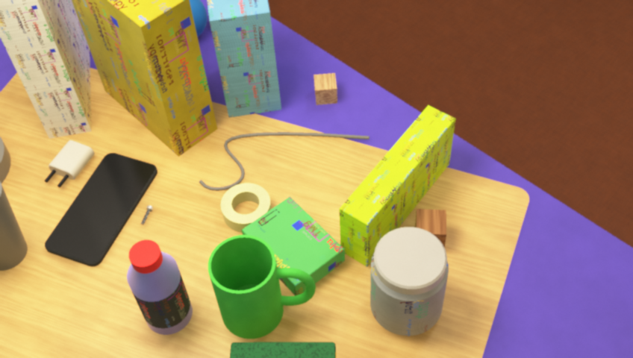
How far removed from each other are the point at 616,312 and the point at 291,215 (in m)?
0.360

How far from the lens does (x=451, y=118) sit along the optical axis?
2.935 ft

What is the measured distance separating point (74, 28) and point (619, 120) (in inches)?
51.93

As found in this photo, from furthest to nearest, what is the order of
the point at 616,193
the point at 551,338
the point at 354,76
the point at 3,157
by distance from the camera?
the point at 616,193, the point at 354,76, the point at 3,157, the point at 551,338

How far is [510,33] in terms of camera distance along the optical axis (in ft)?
6.748

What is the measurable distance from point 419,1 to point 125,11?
143.0cm

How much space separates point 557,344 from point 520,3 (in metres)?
1.481

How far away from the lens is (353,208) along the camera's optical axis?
82.8 cm

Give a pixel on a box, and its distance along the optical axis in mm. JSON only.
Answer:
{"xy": [245, 55], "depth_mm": 943}

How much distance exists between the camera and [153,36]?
2.752 feet

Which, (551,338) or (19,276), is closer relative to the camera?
(551,338)

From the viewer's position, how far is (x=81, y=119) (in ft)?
3.279

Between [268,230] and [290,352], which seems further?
[268,230]

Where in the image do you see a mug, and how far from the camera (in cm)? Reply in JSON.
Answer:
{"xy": [248, 271], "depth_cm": 85.0}

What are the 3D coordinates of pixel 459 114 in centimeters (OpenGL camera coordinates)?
(33.8, 15.3, -190.1)

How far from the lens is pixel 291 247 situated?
34.26 inches

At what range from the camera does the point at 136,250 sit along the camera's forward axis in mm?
764

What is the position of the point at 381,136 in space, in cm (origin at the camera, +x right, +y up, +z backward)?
(8.1, 5.2, -99.4)

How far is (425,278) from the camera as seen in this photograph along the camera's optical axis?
75.6cm
